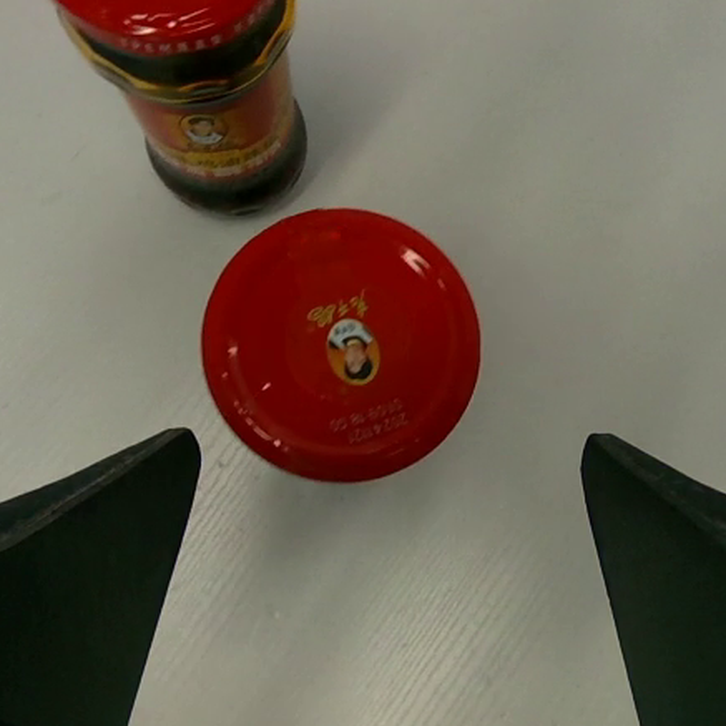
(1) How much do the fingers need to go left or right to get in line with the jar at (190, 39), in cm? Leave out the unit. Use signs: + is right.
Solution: -5
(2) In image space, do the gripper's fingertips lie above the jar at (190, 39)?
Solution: no
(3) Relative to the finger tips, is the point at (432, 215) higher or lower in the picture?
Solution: higher
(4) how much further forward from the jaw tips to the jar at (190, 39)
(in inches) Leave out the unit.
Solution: 3
